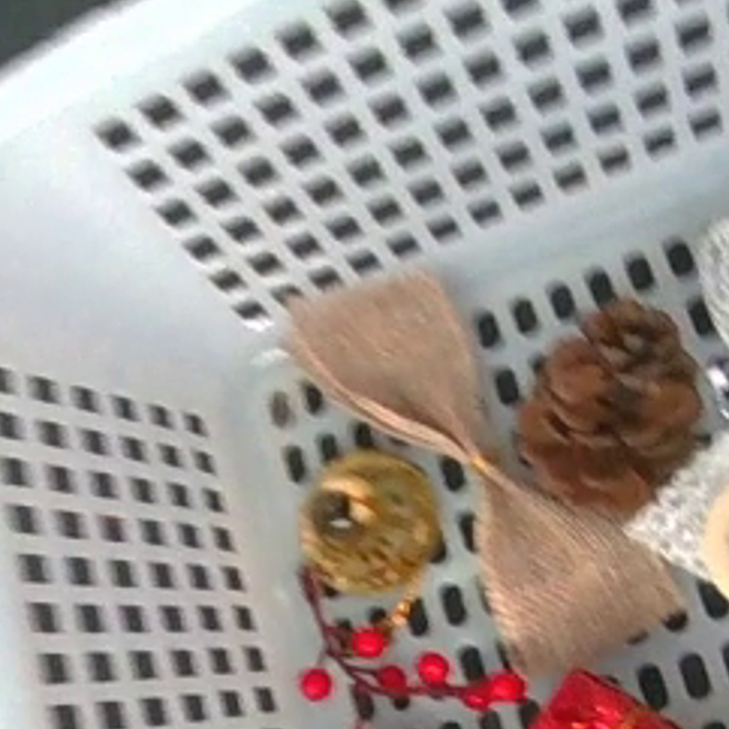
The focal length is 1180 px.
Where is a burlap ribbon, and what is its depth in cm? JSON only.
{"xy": [384, 341], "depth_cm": 29.2}
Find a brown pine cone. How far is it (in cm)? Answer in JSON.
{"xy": [603, 426], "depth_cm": 24.8}
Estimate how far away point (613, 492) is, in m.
0.26
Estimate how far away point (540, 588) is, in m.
0.27
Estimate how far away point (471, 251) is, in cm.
29.3
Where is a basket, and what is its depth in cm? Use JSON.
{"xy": [522, 55], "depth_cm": 24.3}
